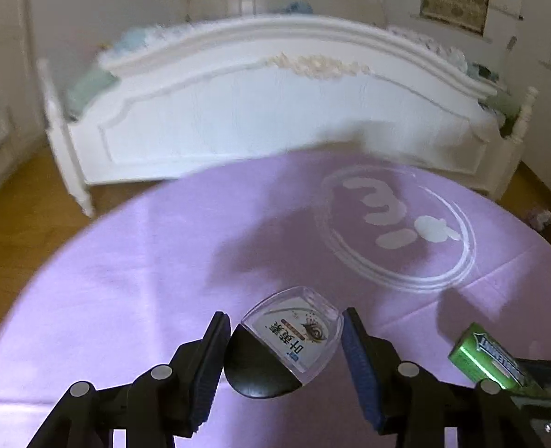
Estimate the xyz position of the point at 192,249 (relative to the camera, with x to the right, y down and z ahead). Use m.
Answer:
(-0.061, 0.018, 0.204)

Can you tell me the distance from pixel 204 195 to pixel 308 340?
177 millimetres

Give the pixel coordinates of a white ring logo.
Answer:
[399,225]

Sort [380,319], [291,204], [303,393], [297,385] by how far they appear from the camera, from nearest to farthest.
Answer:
[297,385], [303,393], [380,319], [291,204]

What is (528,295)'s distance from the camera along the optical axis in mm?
176

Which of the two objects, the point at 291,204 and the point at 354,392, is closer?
the point at 354,392

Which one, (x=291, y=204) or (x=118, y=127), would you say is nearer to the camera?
(x=291, y=204)

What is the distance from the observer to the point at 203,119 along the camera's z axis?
2.952 feet

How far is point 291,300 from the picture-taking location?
0.395ft

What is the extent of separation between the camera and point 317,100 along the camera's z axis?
874 mm

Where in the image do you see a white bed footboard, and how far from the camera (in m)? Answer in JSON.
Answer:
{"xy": [283, 104], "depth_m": 0.883}

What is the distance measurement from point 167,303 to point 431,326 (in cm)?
17.5

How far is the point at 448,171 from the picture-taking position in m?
1.06

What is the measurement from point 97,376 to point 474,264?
0.29 m

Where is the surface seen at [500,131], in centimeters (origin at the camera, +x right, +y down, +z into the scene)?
(98.3, -43.8, 93.1)

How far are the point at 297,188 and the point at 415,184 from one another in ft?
0.43

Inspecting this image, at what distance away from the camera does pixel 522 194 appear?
1.45m

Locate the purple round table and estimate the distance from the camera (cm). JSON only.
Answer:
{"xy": [106, 290], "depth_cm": 17.1}

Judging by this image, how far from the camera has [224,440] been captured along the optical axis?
0.364 ft

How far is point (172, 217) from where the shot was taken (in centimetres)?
22.5
